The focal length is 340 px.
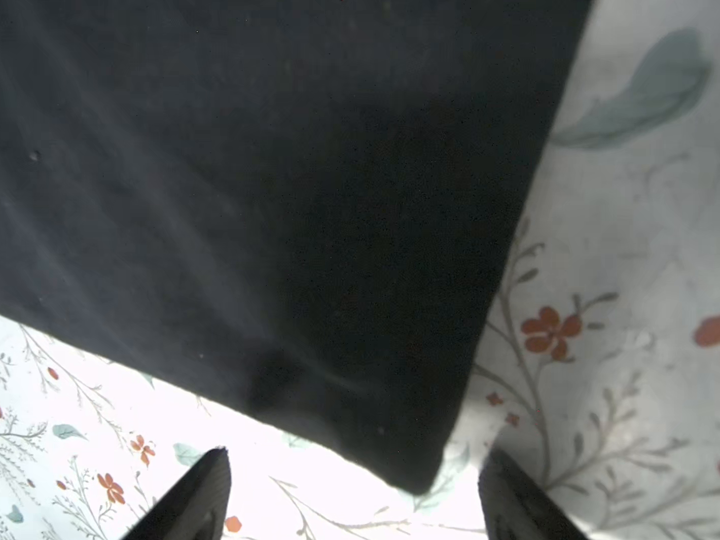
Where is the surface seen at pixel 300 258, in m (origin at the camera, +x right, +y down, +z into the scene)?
(-0.014, -0.002, 0.078)

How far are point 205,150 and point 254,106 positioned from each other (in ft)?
0.052

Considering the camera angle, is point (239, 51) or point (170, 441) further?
point (170, 441)

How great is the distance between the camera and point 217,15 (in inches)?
2.74

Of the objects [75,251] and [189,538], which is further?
[75,251]

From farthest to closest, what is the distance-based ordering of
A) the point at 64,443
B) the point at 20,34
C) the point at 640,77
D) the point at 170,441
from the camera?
the point at 64,443
the point at 170,441
the point at 20,34
the point at 640,77

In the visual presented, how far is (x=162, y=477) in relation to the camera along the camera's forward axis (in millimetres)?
158

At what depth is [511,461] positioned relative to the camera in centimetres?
8.7

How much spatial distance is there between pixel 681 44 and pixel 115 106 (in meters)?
0.118

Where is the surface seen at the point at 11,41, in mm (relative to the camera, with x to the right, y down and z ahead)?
(-91, -56, 88)

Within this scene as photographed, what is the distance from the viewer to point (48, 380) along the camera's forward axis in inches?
6.82

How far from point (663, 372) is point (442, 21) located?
0.083m

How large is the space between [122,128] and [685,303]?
0.132 m

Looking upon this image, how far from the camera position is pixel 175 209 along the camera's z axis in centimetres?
8.4

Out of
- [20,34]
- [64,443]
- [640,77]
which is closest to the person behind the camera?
[640,77]

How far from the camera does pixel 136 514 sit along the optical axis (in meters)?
0.174

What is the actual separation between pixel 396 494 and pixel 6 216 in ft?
0.498

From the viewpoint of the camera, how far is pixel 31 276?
4.53 inches

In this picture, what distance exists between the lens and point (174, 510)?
0.068 meters

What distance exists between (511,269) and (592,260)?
1.6 centimetres

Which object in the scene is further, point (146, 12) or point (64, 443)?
point (64, 443)

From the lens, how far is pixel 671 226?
0.228 feet

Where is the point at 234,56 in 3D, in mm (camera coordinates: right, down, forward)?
(-26, -41, 70)
